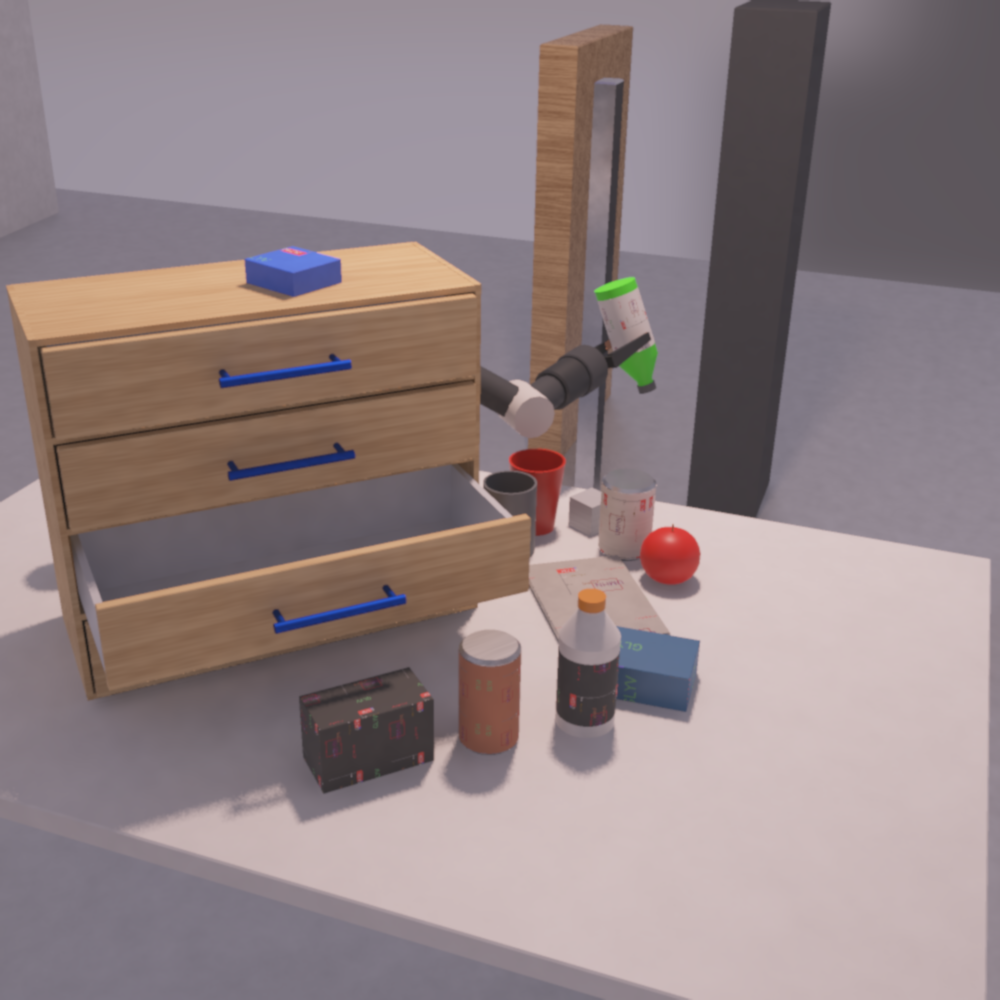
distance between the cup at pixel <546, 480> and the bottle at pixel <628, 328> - 0.37 metres
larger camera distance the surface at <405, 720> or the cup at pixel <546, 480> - the cup at pixel <546, 480>
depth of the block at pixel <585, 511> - 1.74 metres
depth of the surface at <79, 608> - 1.34 metres
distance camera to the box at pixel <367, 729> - 1.24 metres
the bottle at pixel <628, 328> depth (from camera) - 1.94 metres
